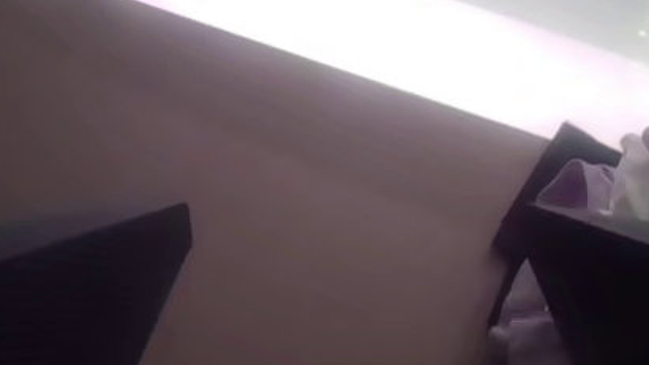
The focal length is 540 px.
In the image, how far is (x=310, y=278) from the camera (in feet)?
1.545

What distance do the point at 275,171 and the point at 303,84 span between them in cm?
11.1

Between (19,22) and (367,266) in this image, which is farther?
(19,22)

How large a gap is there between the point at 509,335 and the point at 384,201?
175 millimetres

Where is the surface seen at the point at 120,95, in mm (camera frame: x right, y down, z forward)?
(-227, -89, 569)

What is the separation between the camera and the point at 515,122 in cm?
61.5

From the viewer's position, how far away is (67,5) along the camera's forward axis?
2.116 ft

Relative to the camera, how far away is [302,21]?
0.727m

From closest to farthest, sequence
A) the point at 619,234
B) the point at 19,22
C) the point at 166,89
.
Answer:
the point at 619,234, the point at 166,89, the point at 19,22

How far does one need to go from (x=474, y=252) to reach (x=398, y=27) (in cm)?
32.2

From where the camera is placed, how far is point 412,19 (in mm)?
643

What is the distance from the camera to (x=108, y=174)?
520 millimetres

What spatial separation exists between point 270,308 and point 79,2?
481 millimetres

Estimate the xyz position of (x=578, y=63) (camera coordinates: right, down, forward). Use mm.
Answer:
(304, -133, 587)

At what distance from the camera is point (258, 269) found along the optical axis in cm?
47.5

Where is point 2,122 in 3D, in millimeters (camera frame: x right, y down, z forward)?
(-374, -52, 548)

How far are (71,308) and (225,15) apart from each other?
2.542 ft

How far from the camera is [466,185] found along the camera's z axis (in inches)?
20.29

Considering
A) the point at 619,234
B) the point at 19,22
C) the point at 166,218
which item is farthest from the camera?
the point at 19,22

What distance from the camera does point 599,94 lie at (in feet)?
1.997

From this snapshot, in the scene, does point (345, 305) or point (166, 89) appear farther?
point (166, 89)

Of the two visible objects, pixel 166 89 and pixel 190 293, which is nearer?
pixel 190 293

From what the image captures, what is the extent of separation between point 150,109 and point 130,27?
0.138 metres
